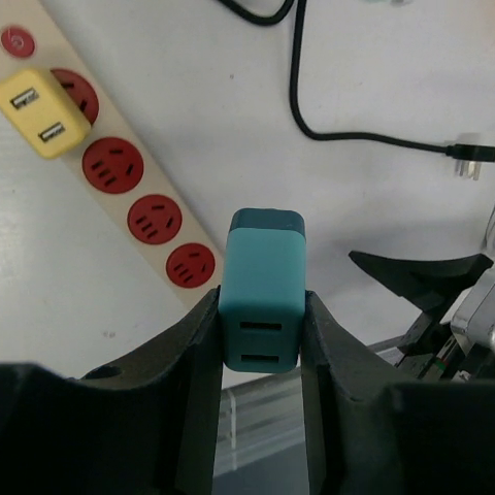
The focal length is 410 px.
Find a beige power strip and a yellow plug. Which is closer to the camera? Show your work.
Beige power strip: pixel (11, 36), depth: about 21.6 cm
Yellow plug: pixel (30, 98), depth: about 19.1 cm
Comparison: 19.1 < 21.6
Closer to the camera: yellow plug
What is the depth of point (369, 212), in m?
0.41
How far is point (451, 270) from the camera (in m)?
0.27
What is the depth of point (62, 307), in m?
0.30
